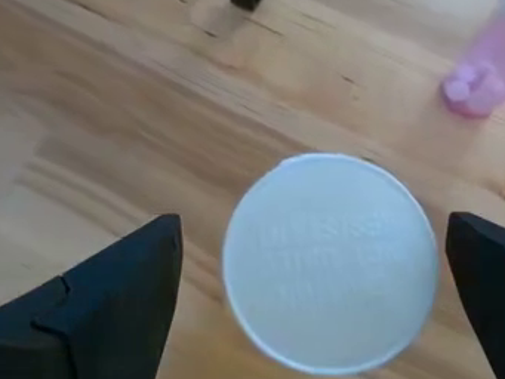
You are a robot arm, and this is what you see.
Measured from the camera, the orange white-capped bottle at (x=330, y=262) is 9 centimetres away.
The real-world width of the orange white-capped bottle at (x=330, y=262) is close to 4 centimetres.
